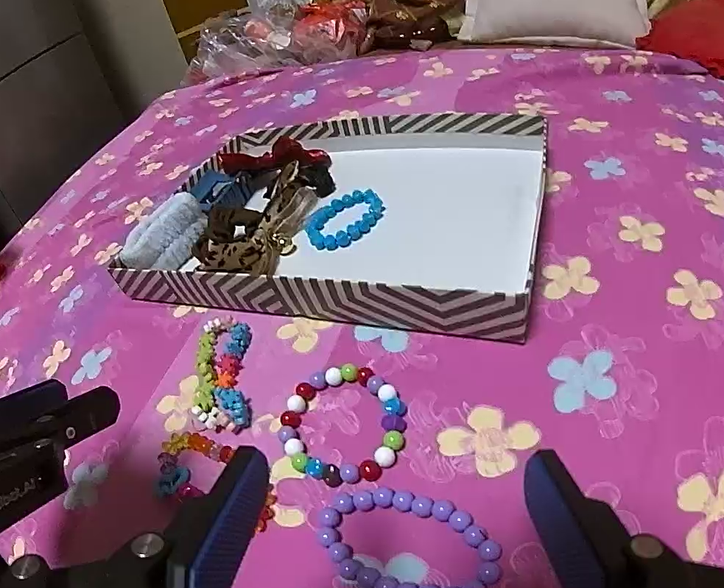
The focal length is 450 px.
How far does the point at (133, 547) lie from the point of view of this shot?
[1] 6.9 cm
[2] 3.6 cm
[1]
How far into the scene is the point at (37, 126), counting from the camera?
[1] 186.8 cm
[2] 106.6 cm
[2]
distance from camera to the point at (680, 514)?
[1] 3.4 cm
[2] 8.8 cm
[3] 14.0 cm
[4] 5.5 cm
[3]
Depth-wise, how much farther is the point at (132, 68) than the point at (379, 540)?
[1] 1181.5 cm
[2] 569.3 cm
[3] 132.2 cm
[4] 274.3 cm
[3]
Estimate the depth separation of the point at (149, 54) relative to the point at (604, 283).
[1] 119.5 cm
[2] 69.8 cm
[1]
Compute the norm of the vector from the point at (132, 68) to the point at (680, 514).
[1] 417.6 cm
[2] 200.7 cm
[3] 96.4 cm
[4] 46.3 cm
[2]
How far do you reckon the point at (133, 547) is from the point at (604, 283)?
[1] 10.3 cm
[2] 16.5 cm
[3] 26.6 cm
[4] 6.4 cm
[3]
